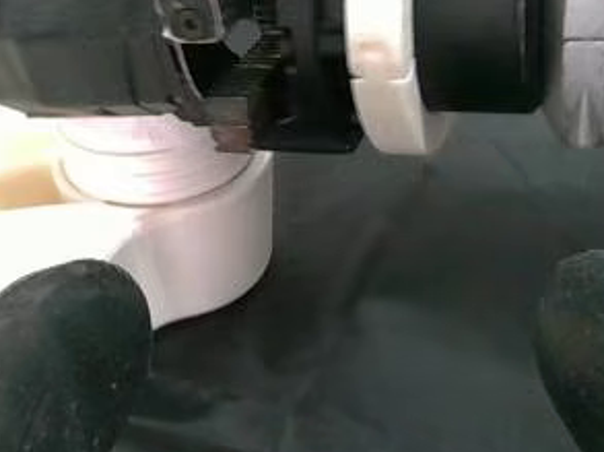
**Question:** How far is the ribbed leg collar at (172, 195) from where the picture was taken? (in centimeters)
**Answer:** 17.6 centimeters

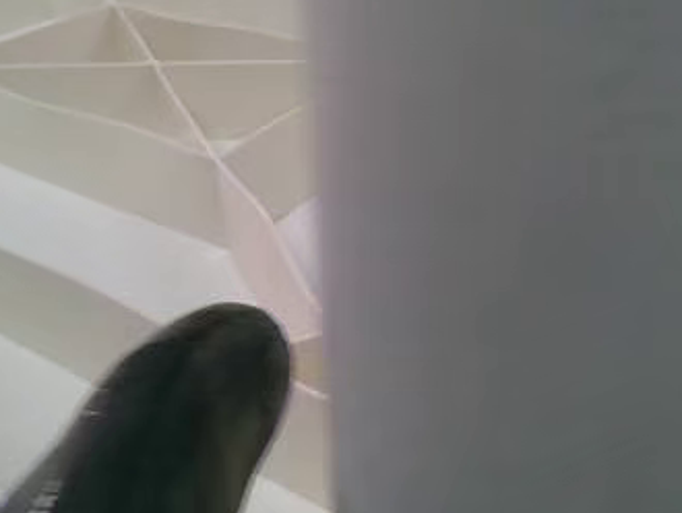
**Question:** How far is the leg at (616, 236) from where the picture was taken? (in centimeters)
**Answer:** 5.2 centimeters

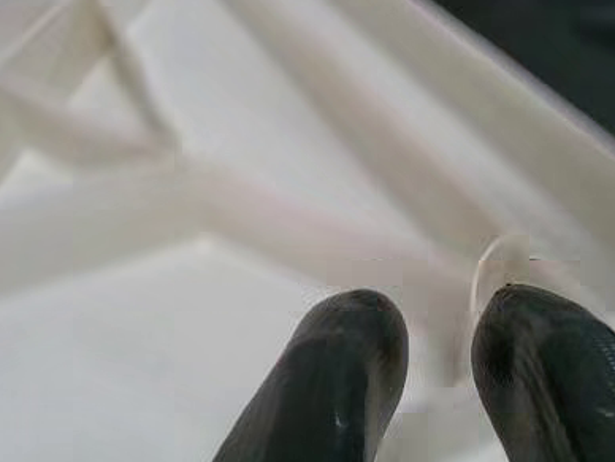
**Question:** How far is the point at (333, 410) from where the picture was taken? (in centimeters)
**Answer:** 6.5 centimeters

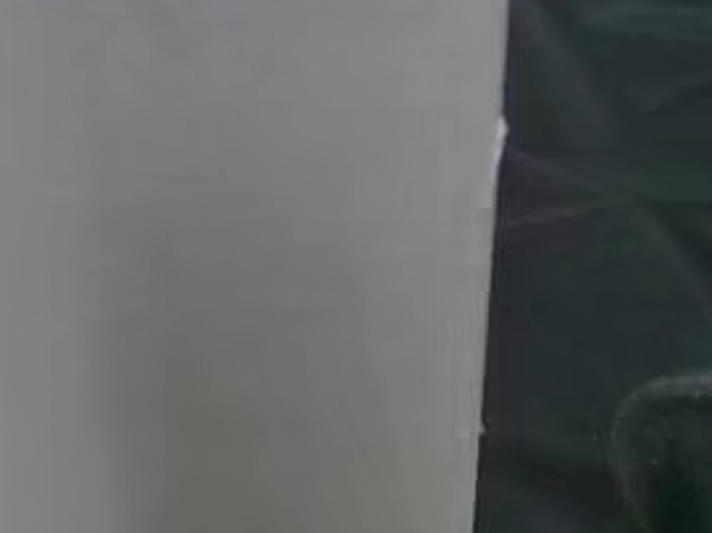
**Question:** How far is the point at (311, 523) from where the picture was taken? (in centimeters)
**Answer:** 5.6 centimeters

